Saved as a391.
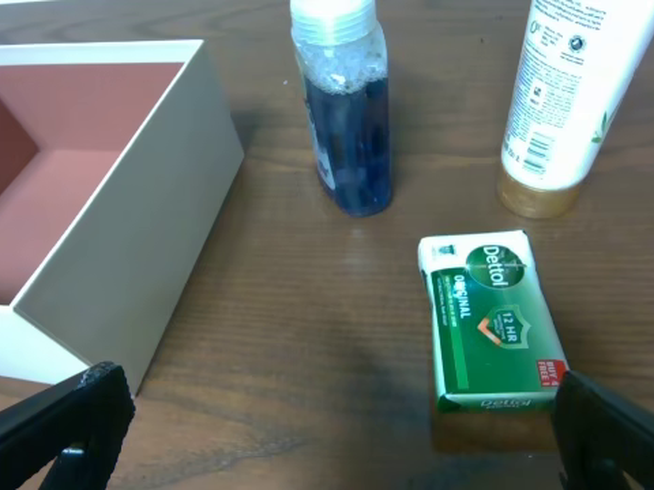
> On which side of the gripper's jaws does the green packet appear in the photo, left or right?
Right
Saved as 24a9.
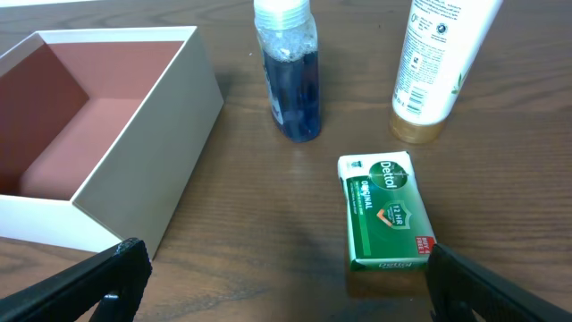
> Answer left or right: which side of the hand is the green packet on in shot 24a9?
Right
